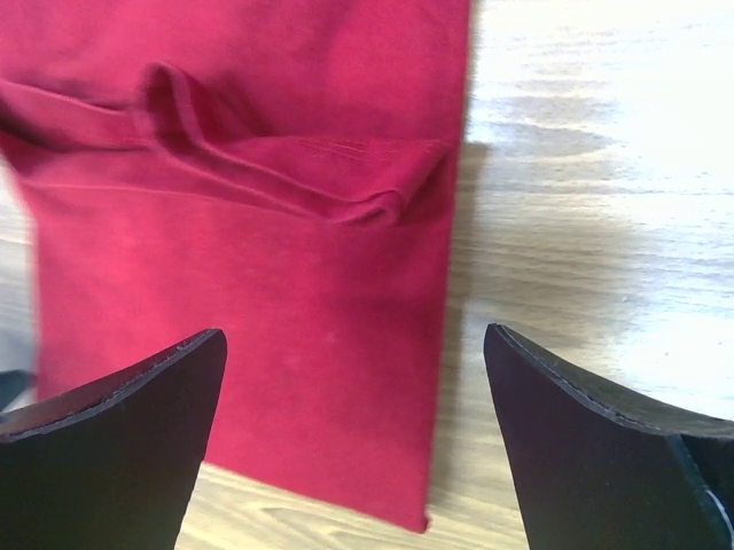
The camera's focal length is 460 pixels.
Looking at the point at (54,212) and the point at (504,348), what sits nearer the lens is the point at (504,348).
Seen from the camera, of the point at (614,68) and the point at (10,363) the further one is the point at (10,363).
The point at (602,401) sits 82 millimetres from the camera.
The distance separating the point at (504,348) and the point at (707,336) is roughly 81 millimetres.
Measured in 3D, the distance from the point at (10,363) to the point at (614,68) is 412 millimetres.
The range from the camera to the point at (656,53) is 138 millimetres.
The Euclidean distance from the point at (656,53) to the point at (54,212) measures 294 millimetres.
